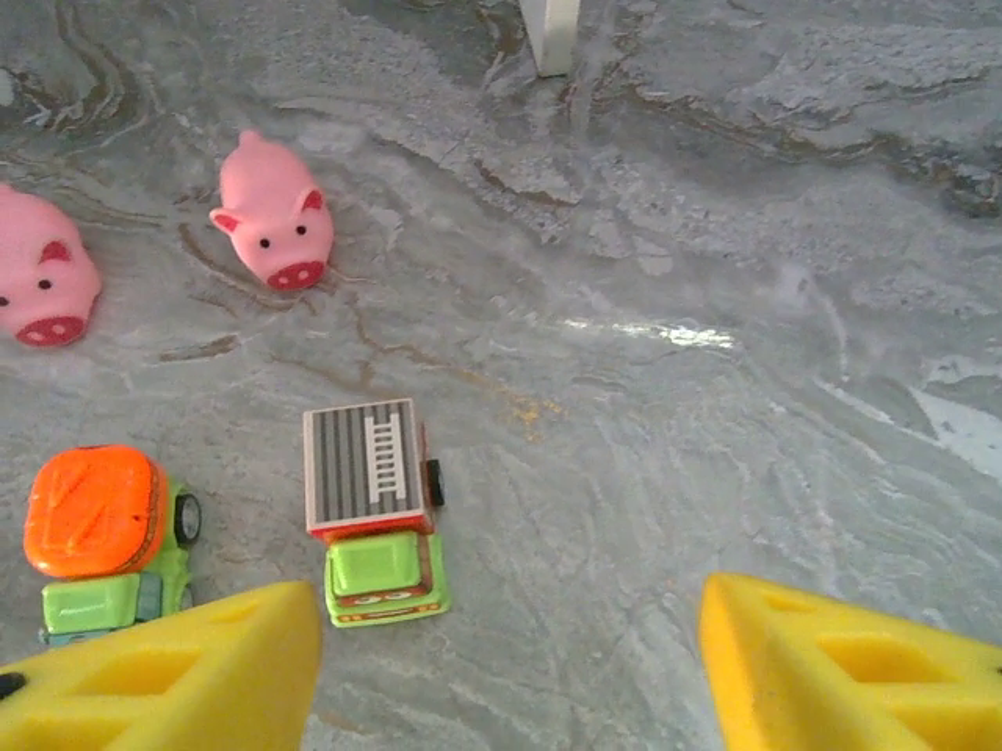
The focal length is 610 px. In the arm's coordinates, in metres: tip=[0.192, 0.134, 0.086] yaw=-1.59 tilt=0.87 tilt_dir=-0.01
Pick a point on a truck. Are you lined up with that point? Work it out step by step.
Truck: pixel (373, 509)
Going straight down, the gripper lands at: (513, 628)
Gap right in the picture ≈ -0.030 m
Gap up in the picture ≈ 0.023 m
Picture right, in the arm's axes = (cos(yaw), sin(yaw)) = (cos(-1.59), sin(-1.59)) = (-0.019, -1.000)
Picture up, in the arm's axes = (-sin(yaw), cos(yaw)) = (1.000, -0.019)
Move = gap right × picture right + gap up × picture up = -0.030 × (-0.019, -1.000) + 0.023 × (1.000, -0.019) = (0.024, 0.030) m
Goal = tip + move = (0.192, 0.134) + (0.024, 0.030) = (0.216, 0.164) m
Length of the move = √(0.024² + 0.030²) = 0.038 m
Lined up (within 0.02 m)? 0.038 ≥ 0.02, so no
